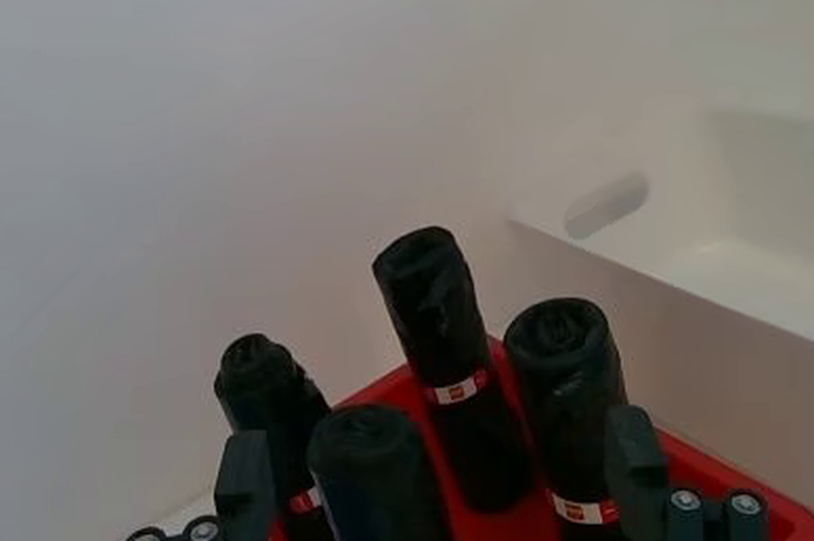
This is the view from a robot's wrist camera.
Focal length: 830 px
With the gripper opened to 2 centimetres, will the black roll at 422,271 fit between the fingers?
No.
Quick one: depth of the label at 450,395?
41.4 centimetres.
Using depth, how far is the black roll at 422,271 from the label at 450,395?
7.1 centimetres.
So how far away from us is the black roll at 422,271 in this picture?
39.0 centimetres.
